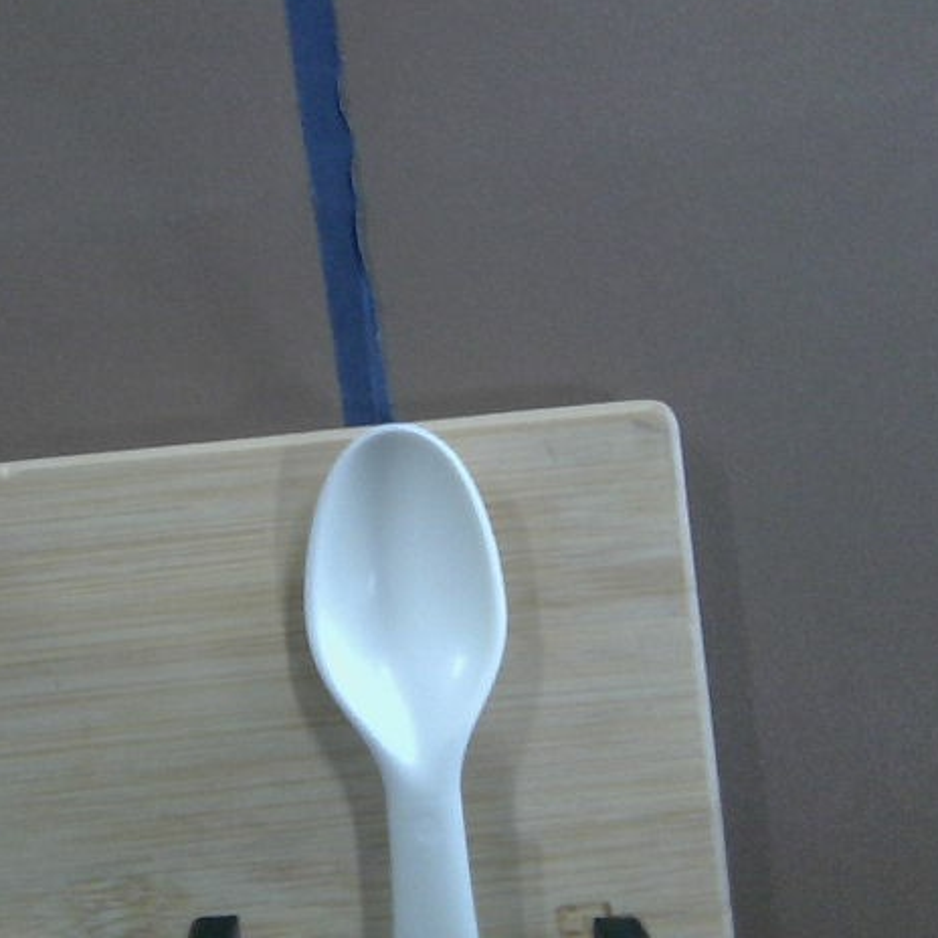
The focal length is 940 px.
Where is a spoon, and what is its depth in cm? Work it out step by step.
Location: (405, 603)
Edges: (324, 681), (492, 681)
Size in the image = 492 − 324 = 168 px
Actual size ≈ 2.7 cm
Distance from the camera = focal length × actual size / size in the image = 940 × 2.7 / 168 = 15.1 cm
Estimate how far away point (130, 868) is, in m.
0.162
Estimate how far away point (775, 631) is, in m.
0.180
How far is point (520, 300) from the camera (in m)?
0.182
